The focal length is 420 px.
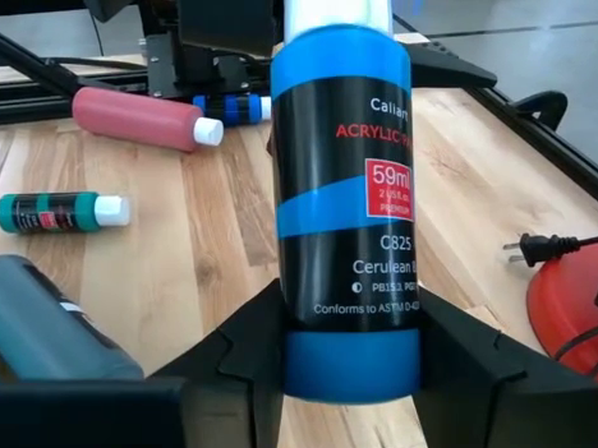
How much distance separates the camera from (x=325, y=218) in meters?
0.085

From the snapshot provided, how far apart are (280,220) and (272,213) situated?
300 millimetres

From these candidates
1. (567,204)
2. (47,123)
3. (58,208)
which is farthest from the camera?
(47,123)

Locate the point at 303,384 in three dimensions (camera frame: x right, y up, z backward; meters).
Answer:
(0.001, -0.033, -0.083)

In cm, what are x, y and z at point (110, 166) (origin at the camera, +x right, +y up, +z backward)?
(-19.9, 6.1, -44.0)

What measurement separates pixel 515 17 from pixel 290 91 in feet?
14.428

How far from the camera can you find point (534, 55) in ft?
9.866

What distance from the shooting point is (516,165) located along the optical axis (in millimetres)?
462

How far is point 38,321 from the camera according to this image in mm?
251

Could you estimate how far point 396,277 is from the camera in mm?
84

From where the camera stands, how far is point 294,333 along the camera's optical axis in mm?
86

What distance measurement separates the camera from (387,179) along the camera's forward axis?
8.7cm

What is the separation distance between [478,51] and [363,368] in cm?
348.9

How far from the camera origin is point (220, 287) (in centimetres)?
32.8

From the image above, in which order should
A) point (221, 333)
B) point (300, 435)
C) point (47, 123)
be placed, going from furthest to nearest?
point (47, 123)
point (300, 435)
point (221, 333)

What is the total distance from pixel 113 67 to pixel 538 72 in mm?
3040

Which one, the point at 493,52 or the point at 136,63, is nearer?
the point at 136,63

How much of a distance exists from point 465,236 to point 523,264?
0.053 metres

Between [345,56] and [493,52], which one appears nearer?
[345,56]

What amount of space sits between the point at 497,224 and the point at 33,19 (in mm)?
858

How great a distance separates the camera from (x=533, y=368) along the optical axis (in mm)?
61

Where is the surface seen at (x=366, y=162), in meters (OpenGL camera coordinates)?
(0.014, 0.013, -0.086)
